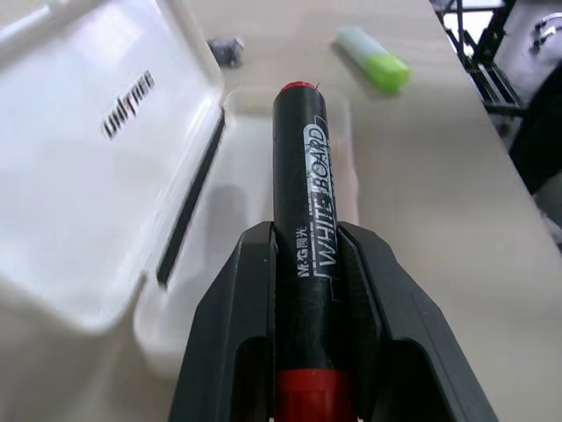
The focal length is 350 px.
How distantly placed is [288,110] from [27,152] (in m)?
0.078

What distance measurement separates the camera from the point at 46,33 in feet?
0.338

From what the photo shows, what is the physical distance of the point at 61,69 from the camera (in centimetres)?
10.8

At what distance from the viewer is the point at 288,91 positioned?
0.123 m

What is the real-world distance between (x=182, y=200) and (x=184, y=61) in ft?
0.251

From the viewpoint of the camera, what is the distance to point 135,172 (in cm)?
13.6

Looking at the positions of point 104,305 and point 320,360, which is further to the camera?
point 104,305

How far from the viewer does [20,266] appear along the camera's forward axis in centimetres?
8.9

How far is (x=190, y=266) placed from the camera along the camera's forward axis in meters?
0.152

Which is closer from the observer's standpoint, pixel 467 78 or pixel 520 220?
pixel 520 220

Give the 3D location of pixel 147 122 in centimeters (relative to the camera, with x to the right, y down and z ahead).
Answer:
(-5.6, -3.9, 14.6)

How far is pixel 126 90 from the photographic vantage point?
0.443 feet

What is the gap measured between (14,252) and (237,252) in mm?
61

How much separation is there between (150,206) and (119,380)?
0.066 m

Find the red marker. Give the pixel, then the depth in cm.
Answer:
(302, 220), 8.8 cm

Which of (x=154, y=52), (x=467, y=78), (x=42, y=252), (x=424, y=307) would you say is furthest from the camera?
(x=467, y=78)

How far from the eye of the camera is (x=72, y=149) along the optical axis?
0.357 ft

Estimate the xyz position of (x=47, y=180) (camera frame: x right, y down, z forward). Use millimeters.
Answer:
(-67, -10, 99)
